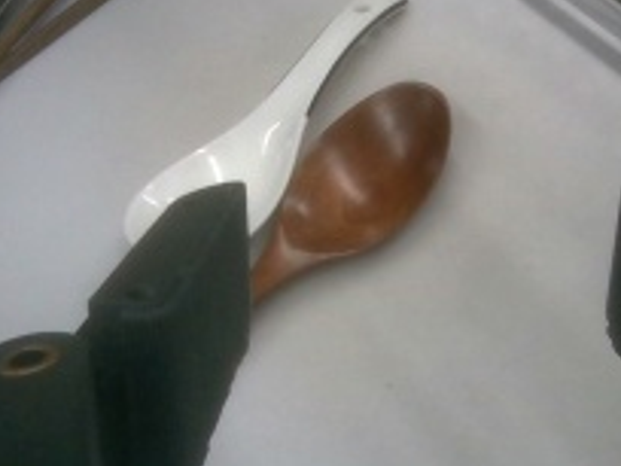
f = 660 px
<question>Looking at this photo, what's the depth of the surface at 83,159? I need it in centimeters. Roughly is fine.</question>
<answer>24 centimeters.</answer>
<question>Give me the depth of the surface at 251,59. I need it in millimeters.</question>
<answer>248 millimeters.</answer>
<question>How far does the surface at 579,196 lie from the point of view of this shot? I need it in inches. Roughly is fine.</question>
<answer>8 inches.</answer>
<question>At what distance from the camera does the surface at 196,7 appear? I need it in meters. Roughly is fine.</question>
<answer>0.26 meters.</answer>
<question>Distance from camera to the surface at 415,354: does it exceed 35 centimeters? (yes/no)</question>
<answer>No.</answer>
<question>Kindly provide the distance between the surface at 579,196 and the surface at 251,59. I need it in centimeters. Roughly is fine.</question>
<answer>13 centimeters.</answer>
